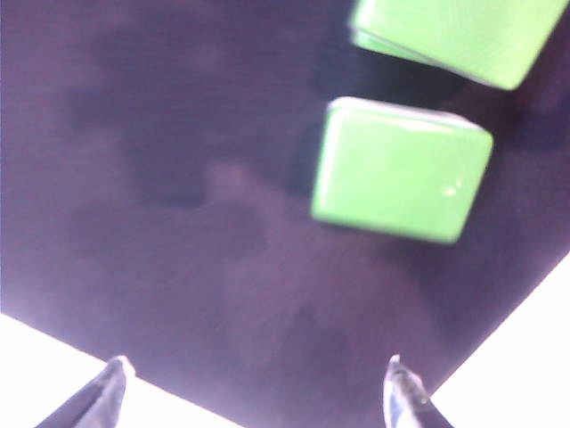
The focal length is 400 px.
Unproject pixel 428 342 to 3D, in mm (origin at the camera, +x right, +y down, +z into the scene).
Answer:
(65, 61, 193)

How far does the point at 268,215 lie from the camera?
17.4 centimetres

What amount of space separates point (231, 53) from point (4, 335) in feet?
0.667

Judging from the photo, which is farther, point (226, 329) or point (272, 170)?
point (226, 329)

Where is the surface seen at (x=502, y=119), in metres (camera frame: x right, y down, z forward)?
(0.077, -0.035, 0.148)

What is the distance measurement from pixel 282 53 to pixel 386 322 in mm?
127

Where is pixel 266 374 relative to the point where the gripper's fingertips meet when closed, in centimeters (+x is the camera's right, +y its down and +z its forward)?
(-0.4, 4.5, 11.7)

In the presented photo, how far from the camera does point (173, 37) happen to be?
0.484ft

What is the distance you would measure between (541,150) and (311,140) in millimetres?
86

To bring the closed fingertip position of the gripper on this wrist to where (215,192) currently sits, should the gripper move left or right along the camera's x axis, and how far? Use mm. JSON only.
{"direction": "left", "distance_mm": 23}

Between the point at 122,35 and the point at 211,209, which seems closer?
the point at 122,35

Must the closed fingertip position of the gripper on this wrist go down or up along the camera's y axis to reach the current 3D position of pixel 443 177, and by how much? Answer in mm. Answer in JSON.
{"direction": "up", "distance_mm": 48}

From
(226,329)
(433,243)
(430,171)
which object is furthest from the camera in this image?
(226,329)

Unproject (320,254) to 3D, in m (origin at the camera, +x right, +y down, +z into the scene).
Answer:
(0.012, 0.018, 0.179)

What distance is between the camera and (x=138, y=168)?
0.171m

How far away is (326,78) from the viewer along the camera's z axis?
14.8 centimetres

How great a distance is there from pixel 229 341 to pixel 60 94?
13.4cm

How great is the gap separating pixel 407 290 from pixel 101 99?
0.151m

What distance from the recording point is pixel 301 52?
14.5 centimetres

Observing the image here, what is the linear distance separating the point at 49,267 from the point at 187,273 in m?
0.069

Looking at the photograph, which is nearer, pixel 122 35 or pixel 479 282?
pixel 122 35

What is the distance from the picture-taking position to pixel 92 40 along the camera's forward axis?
15.1cm

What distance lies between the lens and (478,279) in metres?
0.176

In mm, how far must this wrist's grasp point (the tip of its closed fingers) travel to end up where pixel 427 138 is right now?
77

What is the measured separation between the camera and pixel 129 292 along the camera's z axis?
20.0 centimetres

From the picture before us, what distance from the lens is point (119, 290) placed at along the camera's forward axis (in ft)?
0.654

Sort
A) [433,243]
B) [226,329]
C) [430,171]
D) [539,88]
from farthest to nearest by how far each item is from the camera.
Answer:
[226,329] → [433,243] → [539,88] → [430,171]
